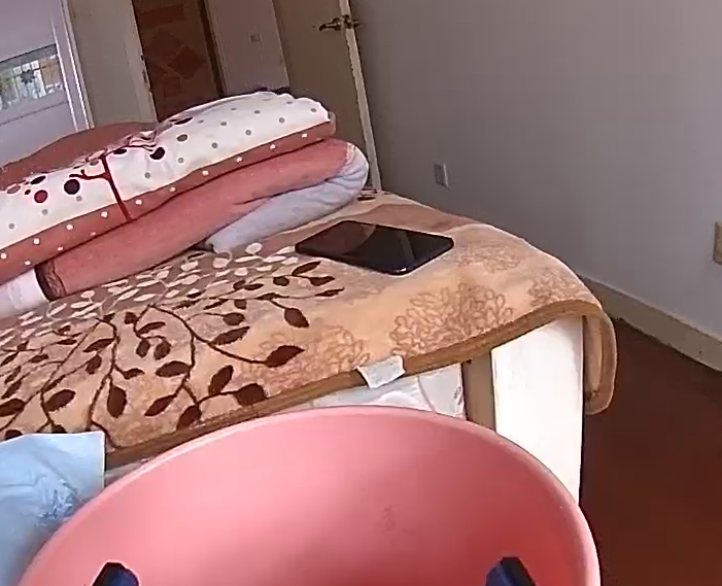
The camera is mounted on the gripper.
Next: the spot at pixel (453, 398) or the spot at pixel (164, 505), which is closer to the camera? the spot at pixel (164, 505)
Give me the depth of the spot at pixel (638, 470). about 0.967 m
depth check: the spot at pixel (99, 266) vs the spot at pixel (701, 527), which is farther the spot at pixel (701, 527)
How far apart are the spot at pixel (455, 384) and the spot at pixel (99, 266) in real space, point to point? about 0.390 m
